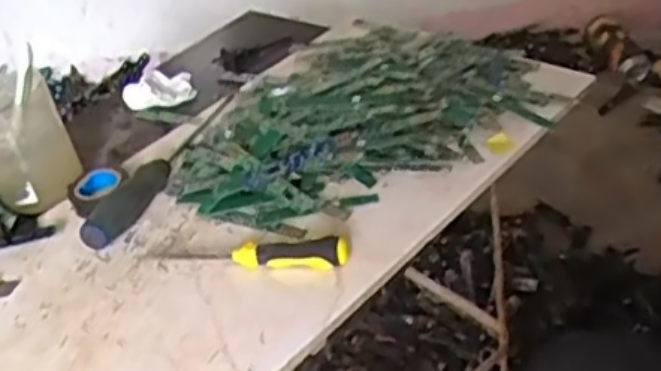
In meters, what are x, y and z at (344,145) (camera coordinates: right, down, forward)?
(0.011, -0.031, 0.651)

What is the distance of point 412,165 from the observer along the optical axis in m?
0.664

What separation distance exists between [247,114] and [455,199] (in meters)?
0.201

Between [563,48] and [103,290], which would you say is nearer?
[103,290]

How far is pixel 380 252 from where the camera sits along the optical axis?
0.595 meters

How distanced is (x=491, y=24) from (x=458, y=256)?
449 mm

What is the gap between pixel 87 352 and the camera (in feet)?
1.857

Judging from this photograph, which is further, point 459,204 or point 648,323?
point 648,323

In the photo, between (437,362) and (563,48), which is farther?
(563,48)

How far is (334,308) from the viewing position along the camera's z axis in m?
0.565

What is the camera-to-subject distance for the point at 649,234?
45.45 inches

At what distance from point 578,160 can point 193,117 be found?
0.653m

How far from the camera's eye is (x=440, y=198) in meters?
0.633

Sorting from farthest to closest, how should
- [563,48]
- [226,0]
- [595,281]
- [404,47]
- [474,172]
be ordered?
[226,0], [563,48], [595,281], [404,47], [474,172]

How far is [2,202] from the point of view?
0.711 m

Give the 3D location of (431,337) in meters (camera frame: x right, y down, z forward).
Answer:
(0.125, 0.188, 1.035)

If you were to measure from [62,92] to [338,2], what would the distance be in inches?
20.96

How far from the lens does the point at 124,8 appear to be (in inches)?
59.00

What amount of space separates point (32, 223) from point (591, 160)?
2.666 feet

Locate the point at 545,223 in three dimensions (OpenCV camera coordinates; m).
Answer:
(0.302, 0.054, 1.172)

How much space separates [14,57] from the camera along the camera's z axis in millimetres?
1518

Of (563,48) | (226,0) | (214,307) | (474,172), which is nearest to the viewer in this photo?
(214,307)

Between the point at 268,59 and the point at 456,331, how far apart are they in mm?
397
